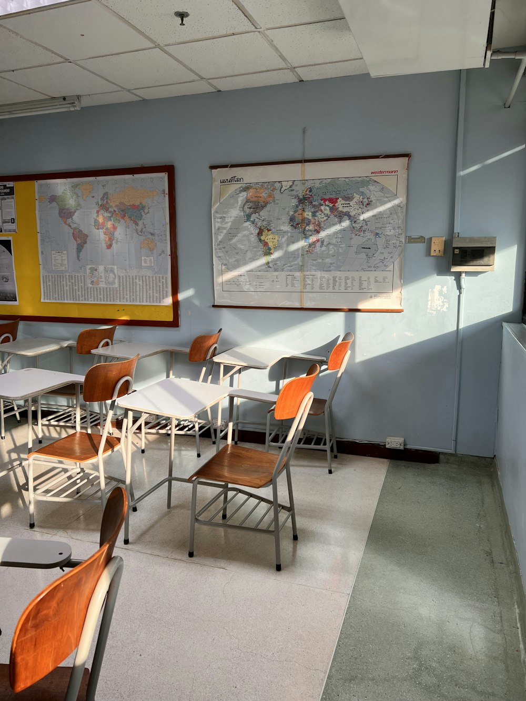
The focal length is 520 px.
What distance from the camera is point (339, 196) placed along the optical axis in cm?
380

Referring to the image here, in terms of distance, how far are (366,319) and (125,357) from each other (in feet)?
6.08

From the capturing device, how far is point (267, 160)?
13.0 ft

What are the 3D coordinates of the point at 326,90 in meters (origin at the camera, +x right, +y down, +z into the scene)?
(0.45, -1.87, 3.74)

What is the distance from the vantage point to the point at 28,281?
4820 mm

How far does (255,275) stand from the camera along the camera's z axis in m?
4.10

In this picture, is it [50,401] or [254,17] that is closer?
[254,17]

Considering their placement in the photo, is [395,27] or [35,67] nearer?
[395,27]

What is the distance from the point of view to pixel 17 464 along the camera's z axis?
3.53 metres

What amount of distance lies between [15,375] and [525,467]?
2.75 m

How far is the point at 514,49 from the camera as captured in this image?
318 centimetres

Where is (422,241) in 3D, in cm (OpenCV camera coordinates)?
(112, -76, 366)

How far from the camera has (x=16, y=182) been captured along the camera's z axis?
4.71m

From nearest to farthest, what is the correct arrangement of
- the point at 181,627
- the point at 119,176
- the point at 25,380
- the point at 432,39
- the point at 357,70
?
the point at 181,627 → the point at 432,39 → the point at 25,380 → the point at 357,70 → the point at 119,176

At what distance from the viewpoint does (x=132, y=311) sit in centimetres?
452

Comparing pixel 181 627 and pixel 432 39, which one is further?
pixel 432 39

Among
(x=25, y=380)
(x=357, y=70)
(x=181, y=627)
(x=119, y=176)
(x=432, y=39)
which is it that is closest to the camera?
(x=181, y=627)

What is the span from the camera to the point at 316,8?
2.66 m

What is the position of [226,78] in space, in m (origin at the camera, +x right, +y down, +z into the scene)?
(-0.26, -1.93, 3.71)

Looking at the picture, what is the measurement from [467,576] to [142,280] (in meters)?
3.27

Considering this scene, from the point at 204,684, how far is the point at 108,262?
352cm

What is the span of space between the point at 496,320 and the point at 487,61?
1.60m

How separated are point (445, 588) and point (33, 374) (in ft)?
8.21
